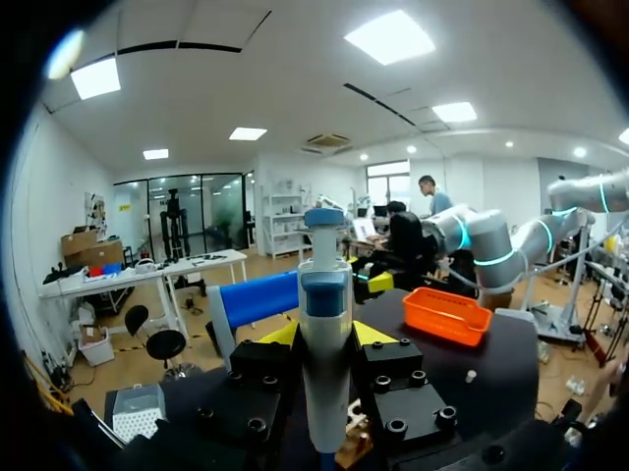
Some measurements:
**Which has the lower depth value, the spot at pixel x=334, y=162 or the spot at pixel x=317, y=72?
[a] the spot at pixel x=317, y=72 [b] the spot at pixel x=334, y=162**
a

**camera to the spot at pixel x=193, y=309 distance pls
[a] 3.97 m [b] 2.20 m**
b

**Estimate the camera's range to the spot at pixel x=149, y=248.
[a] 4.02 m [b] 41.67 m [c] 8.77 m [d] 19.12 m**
a

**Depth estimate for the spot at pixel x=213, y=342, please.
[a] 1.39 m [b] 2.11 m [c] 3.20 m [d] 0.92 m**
a

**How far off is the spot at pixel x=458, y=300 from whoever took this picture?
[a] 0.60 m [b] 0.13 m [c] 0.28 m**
a

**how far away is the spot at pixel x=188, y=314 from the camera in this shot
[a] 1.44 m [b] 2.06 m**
b

